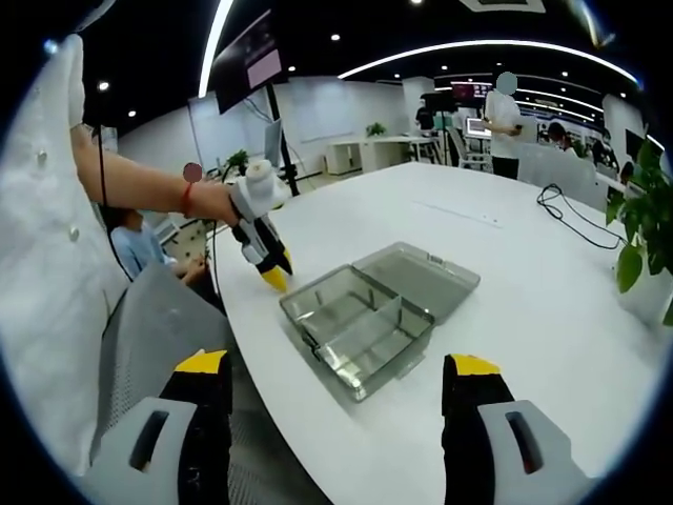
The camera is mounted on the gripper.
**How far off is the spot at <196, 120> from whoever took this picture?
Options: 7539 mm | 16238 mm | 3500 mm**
3500 mm

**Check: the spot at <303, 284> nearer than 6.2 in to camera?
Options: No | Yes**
No

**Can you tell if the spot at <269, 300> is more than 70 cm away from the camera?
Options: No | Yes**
No

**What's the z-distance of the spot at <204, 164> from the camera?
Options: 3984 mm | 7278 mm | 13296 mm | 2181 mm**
3984 mm

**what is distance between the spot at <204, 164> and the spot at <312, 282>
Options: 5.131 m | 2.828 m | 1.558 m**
5.131 m

